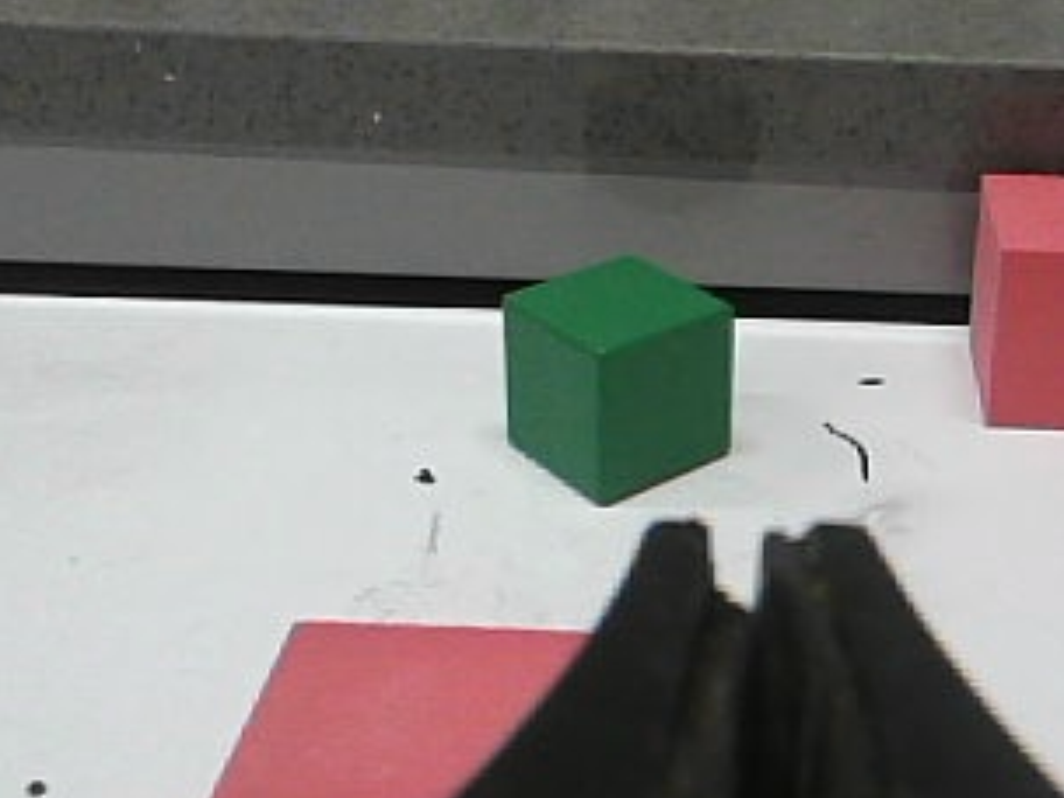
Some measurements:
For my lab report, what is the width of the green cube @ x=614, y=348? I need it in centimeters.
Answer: 6 centimeters wide.
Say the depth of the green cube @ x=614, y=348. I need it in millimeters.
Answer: About 465 millimeters from the camera.
